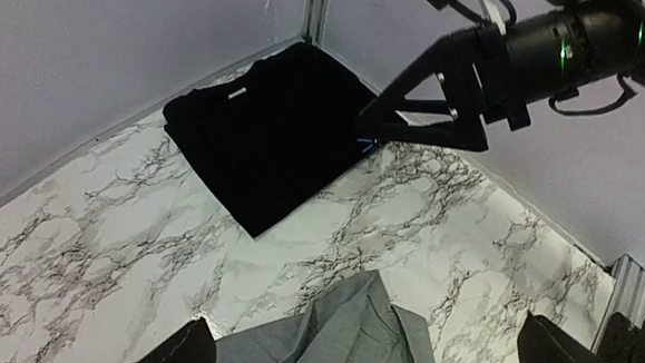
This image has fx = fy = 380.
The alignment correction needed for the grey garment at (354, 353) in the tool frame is 0 inches left and 9 inches down.
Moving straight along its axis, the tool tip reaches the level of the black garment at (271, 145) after 16 inches.
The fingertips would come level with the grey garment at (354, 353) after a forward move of 6 inches.
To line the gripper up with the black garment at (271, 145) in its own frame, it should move 5 inches left and 5 inches down.
